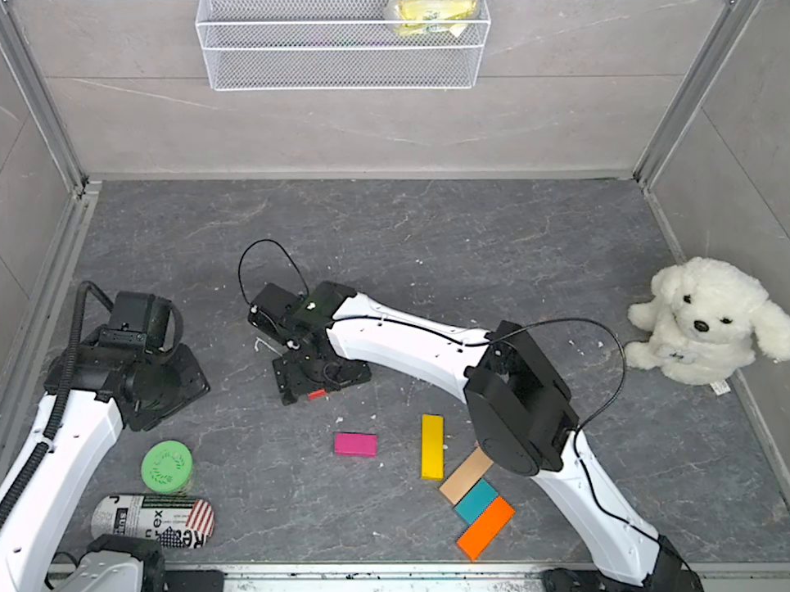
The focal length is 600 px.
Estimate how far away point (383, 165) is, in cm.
125.9
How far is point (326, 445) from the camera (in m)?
0.883
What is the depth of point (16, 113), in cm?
106.3
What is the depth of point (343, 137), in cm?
119.6
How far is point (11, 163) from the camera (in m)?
1.031
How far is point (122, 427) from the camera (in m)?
0.558
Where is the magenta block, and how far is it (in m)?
(354, 445), 0.881 m
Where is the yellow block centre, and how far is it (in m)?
(431, 452), 0.861 m
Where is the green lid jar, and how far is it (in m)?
(166, 467), 0.818 m
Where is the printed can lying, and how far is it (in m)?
(173, 521), 0.782 m
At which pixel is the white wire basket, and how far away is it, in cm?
(386, 38), 90.8 cm
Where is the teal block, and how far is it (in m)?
(477, 501), 0.821 m
